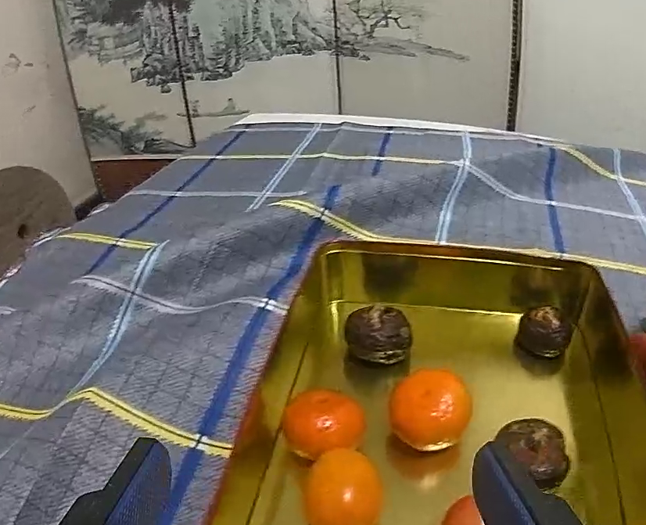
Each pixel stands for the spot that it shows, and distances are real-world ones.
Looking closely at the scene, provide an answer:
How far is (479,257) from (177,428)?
0.20 meters

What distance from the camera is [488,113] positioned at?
3.146 ft

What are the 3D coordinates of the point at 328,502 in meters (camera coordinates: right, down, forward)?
(0.002, 0.092, 0.168)

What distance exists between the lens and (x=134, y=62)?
1367 mm

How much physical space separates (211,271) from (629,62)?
0.90m

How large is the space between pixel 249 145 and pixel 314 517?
52.5 cm

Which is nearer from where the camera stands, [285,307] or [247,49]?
[285,307]

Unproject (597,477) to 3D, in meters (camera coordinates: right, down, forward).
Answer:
(0.138, 0.103, 0.193)

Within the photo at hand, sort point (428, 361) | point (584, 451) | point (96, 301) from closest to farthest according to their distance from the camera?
point (584, 451)
point (428, 361)
point (96, 301)

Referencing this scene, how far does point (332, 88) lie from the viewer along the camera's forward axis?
1.22m

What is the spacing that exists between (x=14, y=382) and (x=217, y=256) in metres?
0.17

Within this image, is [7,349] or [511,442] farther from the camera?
[7,349]

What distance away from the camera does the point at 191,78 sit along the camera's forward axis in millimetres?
1343

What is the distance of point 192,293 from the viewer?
335mm

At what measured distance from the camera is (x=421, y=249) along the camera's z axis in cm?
28.6

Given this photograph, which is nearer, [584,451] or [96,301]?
[584,451]

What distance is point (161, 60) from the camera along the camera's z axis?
1335mm

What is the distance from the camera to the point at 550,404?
23.7cm

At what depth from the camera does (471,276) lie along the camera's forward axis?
0.950 feet

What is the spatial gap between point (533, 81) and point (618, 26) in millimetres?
223

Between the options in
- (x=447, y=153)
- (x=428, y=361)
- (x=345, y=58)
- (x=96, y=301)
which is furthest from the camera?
(x=345, y=58)

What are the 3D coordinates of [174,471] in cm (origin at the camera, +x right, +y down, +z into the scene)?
(-7.4, 10.2, 21.5)

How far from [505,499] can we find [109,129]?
5.736 feet
